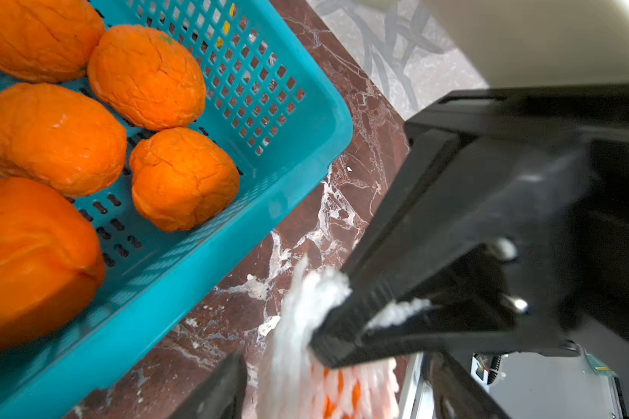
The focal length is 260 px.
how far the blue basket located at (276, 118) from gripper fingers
approx. 18.6 cm
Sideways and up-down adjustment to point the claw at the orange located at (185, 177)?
9.3 cm to the left and 3.8 cm up
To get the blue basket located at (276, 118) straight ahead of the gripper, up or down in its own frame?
up
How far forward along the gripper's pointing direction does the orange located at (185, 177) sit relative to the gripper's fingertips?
approx. 8.7 cm
